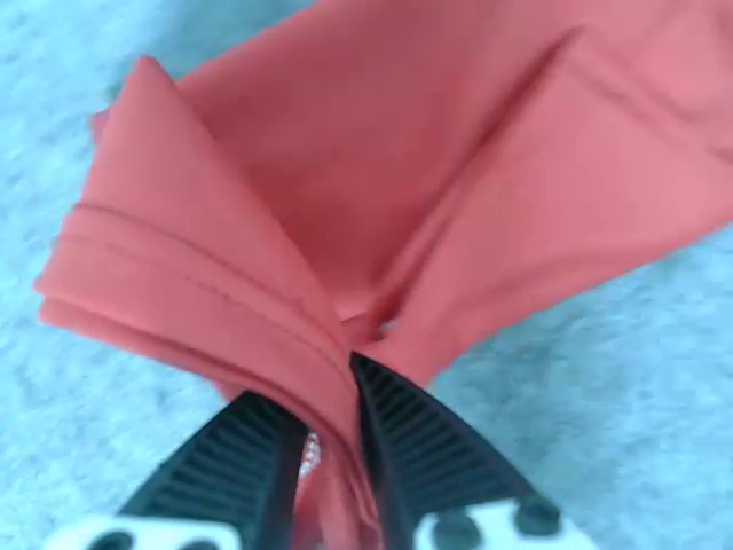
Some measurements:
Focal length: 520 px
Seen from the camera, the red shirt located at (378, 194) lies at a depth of 18.2 cm.
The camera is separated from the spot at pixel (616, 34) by 16.7 cm.
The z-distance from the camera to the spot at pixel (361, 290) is 19.1 cm.
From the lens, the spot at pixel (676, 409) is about 21.9 cm away.
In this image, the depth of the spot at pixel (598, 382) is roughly 21.6 cm.
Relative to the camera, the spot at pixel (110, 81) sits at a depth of 18.8 cm.
